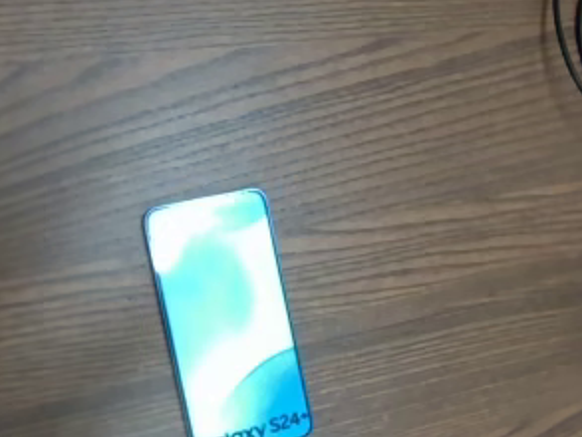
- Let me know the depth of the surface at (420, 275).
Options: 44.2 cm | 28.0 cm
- 44.2 cm
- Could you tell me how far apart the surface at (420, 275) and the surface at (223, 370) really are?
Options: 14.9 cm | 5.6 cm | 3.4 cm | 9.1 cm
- 14.9 cm
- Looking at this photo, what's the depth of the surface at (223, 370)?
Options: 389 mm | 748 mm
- 389 mm
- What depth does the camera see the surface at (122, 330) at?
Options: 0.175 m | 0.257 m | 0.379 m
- 0.379 m
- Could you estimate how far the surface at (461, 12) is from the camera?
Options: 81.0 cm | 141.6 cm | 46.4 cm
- 46.4 cm
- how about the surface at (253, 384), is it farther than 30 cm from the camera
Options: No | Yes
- Yes
